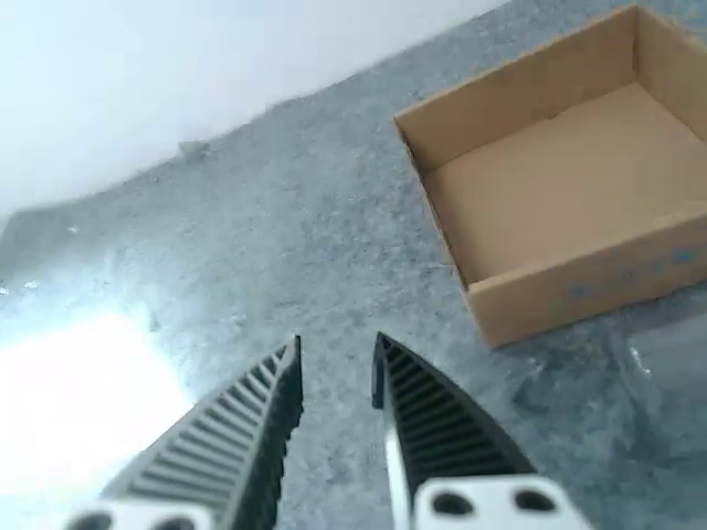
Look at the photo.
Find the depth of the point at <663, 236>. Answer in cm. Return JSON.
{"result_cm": 21.7}
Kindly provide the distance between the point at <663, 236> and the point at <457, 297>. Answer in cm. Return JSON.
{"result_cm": 11.7}
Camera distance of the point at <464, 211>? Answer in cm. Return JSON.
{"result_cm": 34.7}
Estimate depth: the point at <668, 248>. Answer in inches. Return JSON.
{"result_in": 8.8}
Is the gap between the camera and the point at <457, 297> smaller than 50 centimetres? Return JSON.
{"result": true}
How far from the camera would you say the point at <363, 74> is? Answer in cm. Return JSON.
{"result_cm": 54.2}
